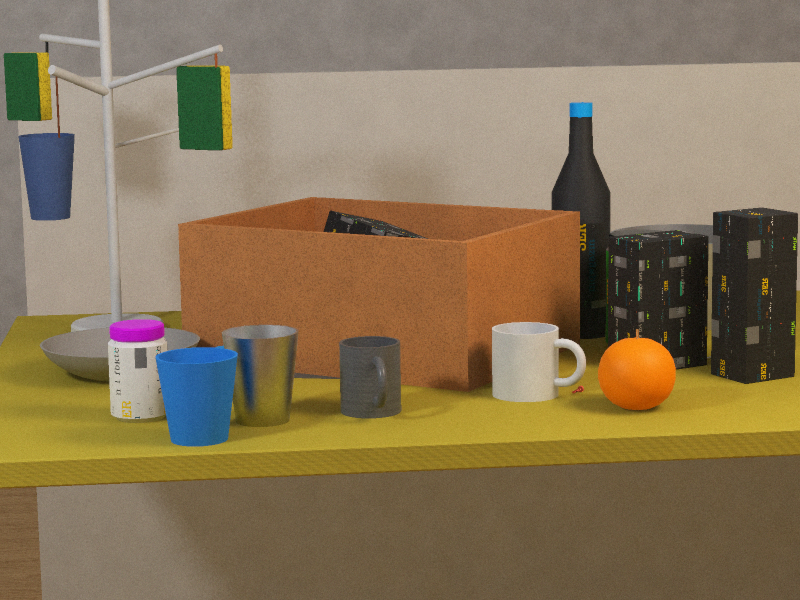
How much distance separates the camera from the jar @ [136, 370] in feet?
6.5

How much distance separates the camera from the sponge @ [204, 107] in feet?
7.8

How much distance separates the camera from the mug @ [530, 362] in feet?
6.7

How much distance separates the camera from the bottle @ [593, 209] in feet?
7.8

